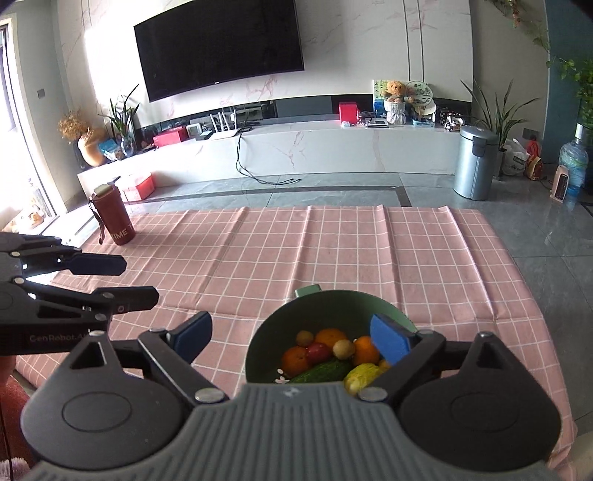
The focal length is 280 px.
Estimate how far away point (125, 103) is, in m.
1.725
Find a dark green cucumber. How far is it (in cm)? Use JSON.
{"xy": [330, 371], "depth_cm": 28.6}
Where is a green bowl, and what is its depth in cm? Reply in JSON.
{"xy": [315, 309], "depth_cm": 34.7}
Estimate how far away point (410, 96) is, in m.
1.492
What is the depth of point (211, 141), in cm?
172.3
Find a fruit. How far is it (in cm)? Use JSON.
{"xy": [367, 353], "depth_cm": 30.5}
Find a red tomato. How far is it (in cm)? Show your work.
Pixel: (318, 353)
Edges: (306, 356), (330, 348)
Apparent size = sqrt((330 - 306)^2 + (356 - 348)^2) = 25 px
Actual size: about 2.9 cm
Depth = focal length * actual size / apparent size = 280 * 2.9 / 25 = 32.5 cm
